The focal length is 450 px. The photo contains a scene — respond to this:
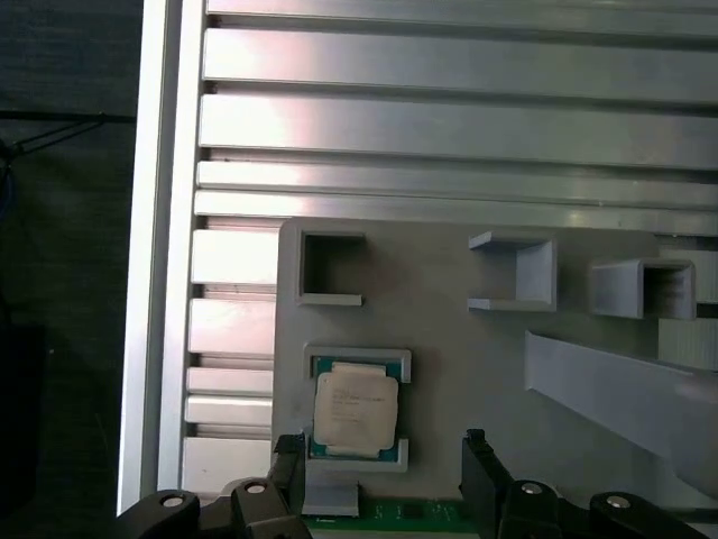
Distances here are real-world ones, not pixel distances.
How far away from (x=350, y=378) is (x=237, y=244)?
10.1 cm

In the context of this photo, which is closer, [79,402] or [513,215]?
[513,215]

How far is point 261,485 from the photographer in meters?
0.108

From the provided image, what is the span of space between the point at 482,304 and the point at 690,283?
100mm

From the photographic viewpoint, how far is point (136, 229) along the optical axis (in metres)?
0.258

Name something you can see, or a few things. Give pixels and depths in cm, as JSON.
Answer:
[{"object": "cpu", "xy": [353, 408], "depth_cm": 23.4}, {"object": "grey plastic block", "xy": [450, 337], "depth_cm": 25.1}]

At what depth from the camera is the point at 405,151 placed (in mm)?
261

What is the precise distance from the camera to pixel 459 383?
25.0 cm

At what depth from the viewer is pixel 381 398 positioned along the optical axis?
0.235 m

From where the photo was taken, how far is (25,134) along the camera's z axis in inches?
40.97

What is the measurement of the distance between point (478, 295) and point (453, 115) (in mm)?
107

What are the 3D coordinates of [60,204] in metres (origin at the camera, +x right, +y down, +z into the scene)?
(-0.760, -0.177, 1.128)

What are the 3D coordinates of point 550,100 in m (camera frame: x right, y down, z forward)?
(0.116, -0.104, 0.264)

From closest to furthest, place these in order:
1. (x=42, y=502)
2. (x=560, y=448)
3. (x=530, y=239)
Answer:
(x=530, y=239) < (x=560, y=448) < (x=42, y=502)

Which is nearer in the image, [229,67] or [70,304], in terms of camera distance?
[229,67]

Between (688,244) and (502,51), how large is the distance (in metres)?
0.159

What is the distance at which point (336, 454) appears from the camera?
23.9 centimetres

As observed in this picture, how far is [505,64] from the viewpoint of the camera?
0.862 feet
